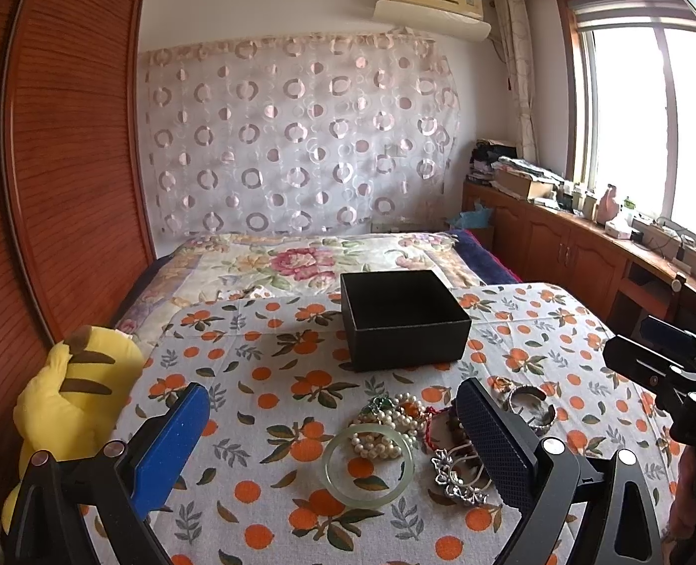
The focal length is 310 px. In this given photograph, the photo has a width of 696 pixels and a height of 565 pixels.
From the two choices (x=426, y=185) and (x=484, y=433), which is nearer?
(x=484, y=433)

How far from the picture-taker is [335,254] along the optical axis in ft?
4.327

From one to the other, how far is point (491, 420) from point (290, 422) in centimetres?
21.6

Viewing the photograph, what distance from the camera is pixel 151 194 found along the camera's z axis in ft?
6.071

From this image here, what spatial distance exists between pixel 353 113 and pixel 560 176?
1503mm

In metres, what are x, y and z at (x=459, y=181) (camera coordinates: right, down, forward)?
(0.884, -0.799, 2.220)

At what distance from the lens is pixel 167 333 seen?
1.197 ft

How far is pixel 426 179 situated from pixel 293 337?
2.075m

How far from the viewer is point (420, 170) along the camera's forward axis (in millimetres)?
2123

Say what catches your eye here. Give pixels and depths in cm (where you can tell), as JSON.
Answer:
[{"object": "box", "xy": [404, 321]}, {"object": "bed", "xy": [314, 256], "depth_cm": 129.4}, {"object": "jade bangle", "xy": [368, 465]}]

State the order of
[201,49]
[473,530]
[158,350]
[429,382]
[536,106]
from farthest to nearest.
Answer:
[536,106], [201,49], [158,350], [429,382], [473,530]

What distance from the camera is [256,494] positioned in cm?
18.6

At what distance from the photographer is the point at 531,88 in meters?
1.619

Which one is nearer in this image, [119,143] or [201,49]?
[119,143]

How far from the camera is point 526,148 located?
1800 millimetres

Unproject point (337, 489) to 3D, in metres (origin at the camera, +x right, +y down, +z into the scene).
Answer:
(-0.006, 0.155, 0.192)

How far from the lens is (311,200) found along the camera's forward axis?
213.0 centimetres

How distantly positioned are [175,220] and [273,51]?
1.404 metres
